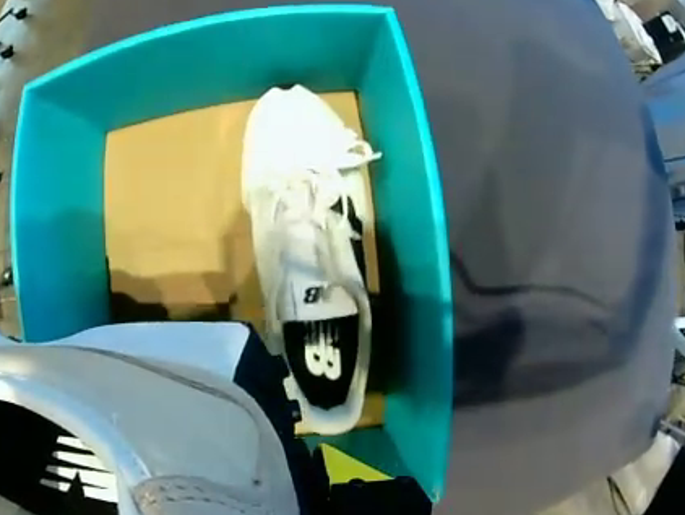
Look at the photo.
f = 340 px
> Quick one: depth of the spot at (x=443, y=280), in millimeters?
The camera is 205 mm from the spot at (x=443, y=280).
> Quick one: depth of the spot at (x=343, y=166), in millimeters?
The camera is 257 mm from the spot at (x=343, y=166).
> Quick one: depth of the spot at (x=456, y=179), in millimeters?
The camera is 361 mm from the spot at (x=456, y=179).
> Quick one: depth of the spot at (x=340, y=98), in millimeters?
The camera is 337 mm from the spot at (x=340, y=98).
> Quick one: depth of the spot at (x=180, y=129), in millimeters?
The camera is 313 mm from the spot at (x=180, y=129).
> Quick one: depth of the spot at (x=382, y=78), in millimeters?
The camera is 257 mm from the spot at (x=382, y=78).
